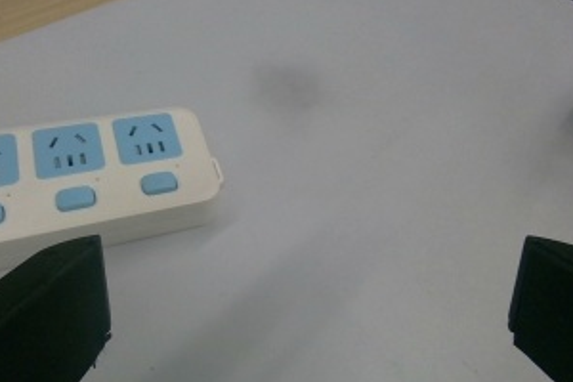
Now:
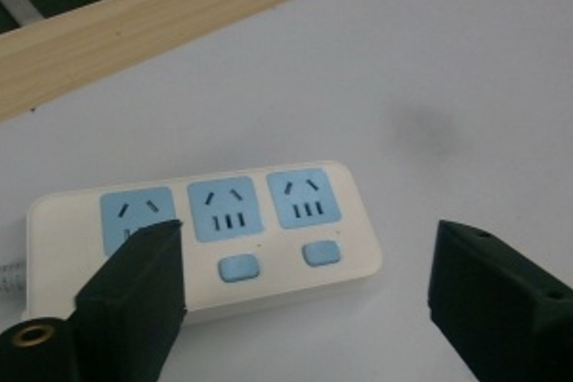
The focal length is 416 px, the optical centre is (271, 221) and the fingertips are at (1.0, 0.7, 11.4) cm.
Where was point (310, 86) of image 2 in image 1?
[179, 54]
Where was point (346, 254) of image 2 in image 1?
[184, 184]
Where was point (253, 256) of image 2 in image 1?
[90, 188]
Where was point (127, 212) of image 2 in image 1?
out of view
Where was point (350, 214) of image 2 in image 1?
[191, 151]
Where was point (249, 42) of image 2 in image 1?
[122, 18]
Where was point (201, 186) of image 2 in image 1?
[46, 132]
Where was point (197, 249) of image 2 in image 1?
[37, 185]
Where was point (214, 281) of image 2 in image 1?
[50, 211]
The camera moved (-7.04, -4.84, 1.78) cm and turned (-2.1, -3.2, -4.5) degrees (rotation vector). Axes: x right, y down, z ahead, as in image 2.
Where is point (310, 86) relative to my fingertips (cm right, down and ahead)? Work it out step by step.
Same point in image 1: (179, 54)
Lens distortion: small
With the camera's turn undone = (179, 54) rotated by (2.1, 3.2, 4.5) degrees = (216, 32)
Shift in x = 216 - 310 = -94 px
Pixels from centre = 216 - 271 = -55 px
Depth = (focal length * move right - pixels from centre * move ahead) / shift = (416 * (-7.04) - (-55) * 1.78) / (-94) = (-2928.64 - (-97.9)) / (-94) = -2830.74 / (-94) = 30.1 cm
Right of the camera = (x - centre x) * depth / focal length = (310 - 271) * 30.1 / 416 = 2.8 cm
Down from the camera = (y - centre y) * depth / focal length = (86 - 221) * 30.1 / 416 = -9.8 cm
Offset = (right, down, depth) - fingertips = (2.8, -9.8, 30.1) - (1.0, 0.7, 11.4) = (1.8, -10.5, 18.7) cm
Between the fingers? no
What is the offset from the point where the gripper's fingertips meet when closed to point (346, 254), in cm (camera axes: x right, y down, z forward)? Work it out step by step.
Same point in image 1: (184, 184)
Lens distortion: small
With the camera's turn undone = (184, 184) rotated by (2.1, 3.2, 4.5) degrees = (211, 163)
Shift in x = 211 - 346 = -135 px
Pixels from centre = 211 - 271 = -60 px
Depth = (focal length * move right - pixels from centre * move ahead) / shift = (416 * (-7.04) - (-60) * 1.78) / (-135) = (-2928.64 - (-106.8)) / (-135) = -2821.84 / (-135) = 20.9 cm
Right of the camera = (x - centre x) * depth / focal length = (346 - 271) * 20.9 / 416 = 3.8 cm
Down from the camera = (y - centre y) * depth / focal length = (254 - 221) * 20.9 / 416 = 1.7 cm
Offset = (right, down, depth) - fingertips = (3.8, 1.7, 20.9) - (1.0, 0.7, 11.4) = (2.8, 1.0, 9.5) cm
Between the fingers? no
